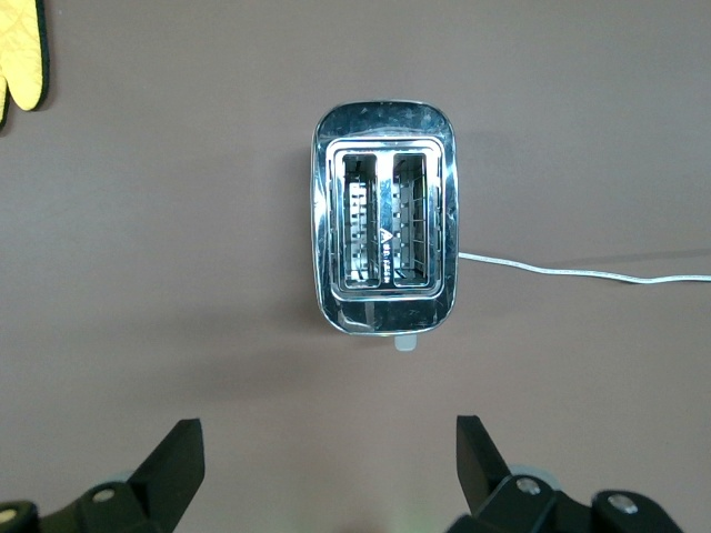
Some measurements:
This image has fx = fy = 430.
how much further is the spot at (656, 71) than the toaster at pixel (382, 231) from the cam
(Unit: centimetres) Roughly is fine. roughly 15 cm
How much is the distance from the toaster at pixel (382, 231) to the spot at (486, 505)? (Unit: centimetres) Roughly is fine. roughly 37 cm
From this vantage point, how far off is the spot at (486, 505)? (Unit: centimetres) Roughly is fine. roughly 10 cm
